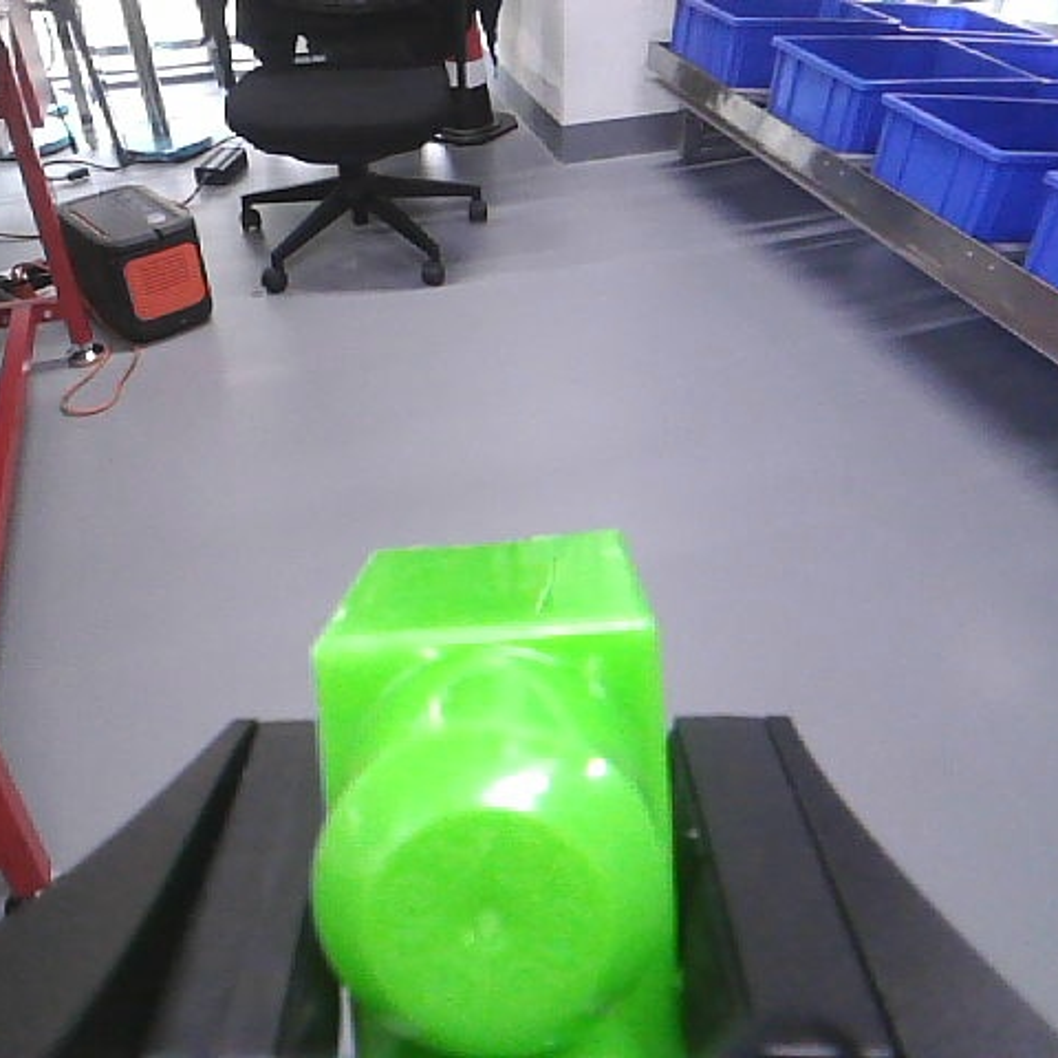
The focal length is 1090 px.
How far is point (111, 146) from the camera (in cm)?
323.3
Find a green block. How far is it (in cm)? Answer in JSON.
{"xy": [497, 865], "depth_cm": 8.1}
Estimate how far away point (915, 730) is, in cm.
149.5
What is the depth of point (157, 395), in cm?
221.4
